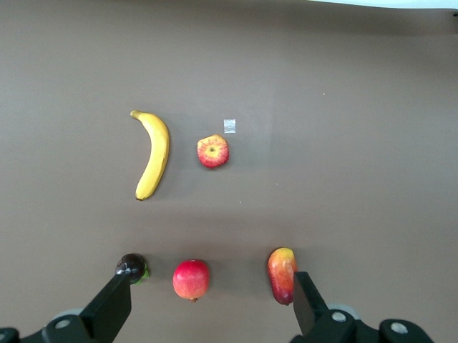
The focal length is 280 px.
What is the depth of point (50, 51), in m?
0.588
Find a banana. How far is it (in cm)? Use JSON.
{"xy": [156, 128], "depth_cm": 57.0}
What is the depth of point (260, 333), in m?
0.631
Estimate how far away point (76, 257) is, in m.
0.618
